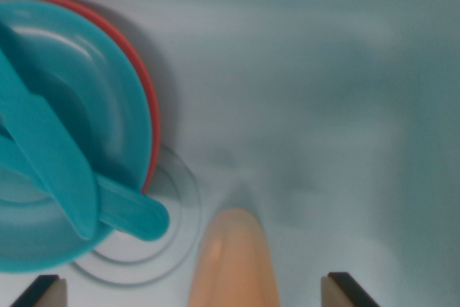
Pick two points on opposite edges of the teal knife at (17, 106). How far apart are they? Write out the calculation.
Real size ≈ 1.4 cm
Edges: (2, 117), (35, 95)
Size in the image = √((35 − 2)² + (117 − 95)²) = 40 px
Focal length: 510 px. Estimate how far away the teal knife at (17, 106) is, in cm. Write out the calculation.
Depth = focal length × real size ÷ size in the image = 510 × 1.4 ÷ 40 = 17.9 cm
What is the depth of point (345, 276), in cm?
14.1
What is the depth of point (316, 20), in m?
0.185
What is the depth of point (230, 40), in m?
0.193
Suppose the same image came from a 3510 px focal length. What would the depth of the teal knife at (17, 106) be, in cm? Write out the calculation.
Depth = focal length × real size ÷ size in the image = 3510 × 1.4 ÷ 40 = 122.8 cm
